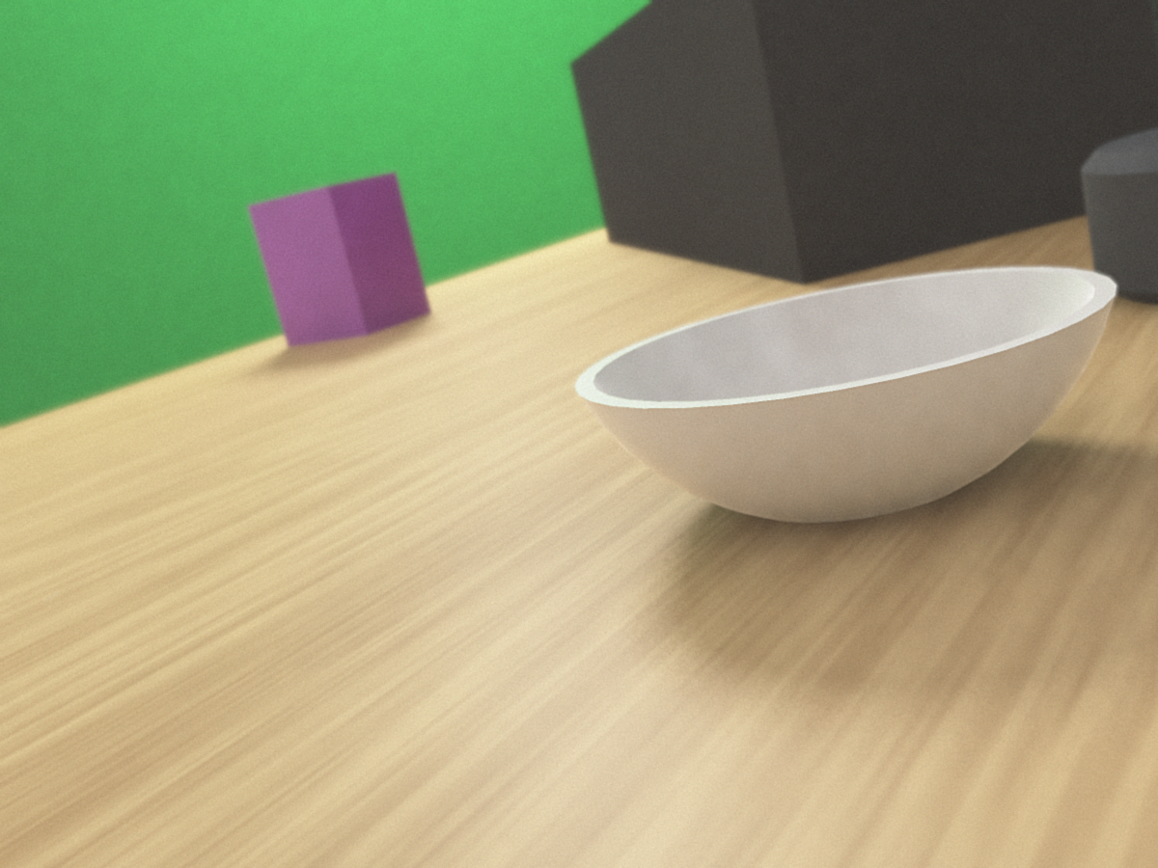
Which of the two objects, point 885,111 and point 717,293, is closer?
point 885,111

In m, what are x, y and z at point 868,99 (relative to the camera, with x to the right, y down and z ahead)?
(0.100, -0.116, 0.413)

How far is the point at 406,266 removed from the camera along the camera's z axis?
60.9 cm

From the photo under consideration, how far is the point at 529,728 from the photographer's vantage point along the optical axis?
0.138 metres

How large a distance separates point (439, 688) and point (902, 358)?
0.373 ft

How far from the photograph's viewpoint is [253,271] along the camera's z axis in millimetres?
2865

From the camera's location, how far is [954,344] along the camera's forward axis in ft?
0.710

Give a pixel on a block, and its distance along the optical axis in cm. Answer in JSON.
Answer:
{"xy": [341, 259], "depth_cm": 57.9}

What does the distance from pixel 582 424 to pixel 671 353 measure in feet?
0.217

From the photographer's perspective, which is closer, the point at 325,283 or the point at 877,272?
the point at 877,272

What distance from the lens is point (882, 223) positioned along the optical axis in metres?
0.422

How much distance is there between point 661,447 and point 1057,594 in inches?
2.27

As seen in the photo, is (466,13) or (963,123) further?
(466,13)

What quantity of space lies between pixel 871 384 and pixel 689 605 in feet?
0.127

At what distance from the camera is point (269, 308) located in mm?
2886

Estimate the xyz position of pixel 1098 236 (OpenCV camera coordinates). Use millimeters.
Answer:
(124, -47, 284)

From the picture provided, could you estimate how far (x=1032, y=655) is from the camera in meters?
0.129

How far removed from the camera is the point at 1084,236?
1.277 ft
